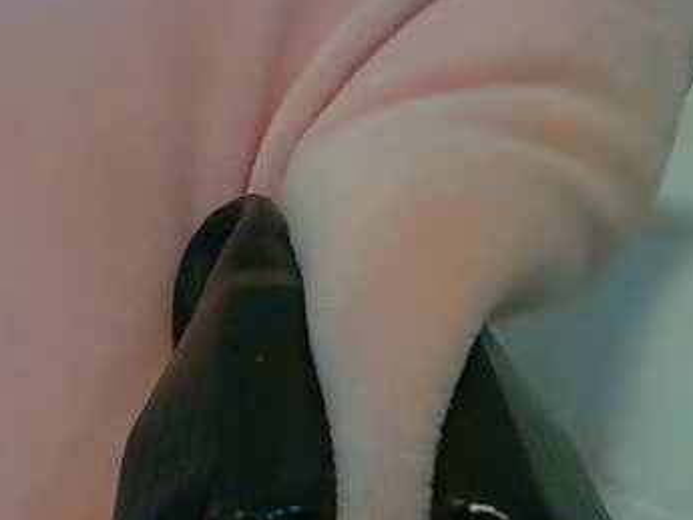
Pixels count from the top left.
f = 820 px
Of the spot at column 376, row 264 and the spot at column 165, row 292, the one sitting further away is the spot at column 165, row 292.
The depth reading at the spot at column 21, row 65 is 0.102 meters.
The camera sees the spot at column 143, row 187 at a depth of 0.101 meters.
